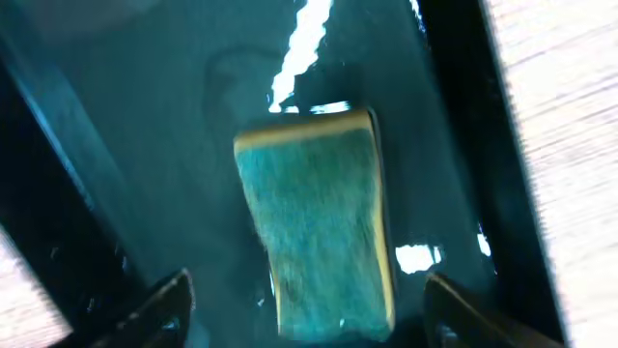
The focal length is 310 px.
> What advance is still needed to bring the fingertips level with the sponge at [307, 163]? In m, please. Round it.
0.04
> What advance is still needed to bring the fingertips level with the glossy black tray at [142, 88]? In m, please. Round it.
0.07
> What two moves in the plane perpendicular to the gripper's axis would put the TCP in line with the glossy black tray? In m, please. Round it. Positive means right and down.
[-0.08, -0.05]
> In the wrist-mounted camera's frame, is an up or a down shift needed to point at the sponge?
up
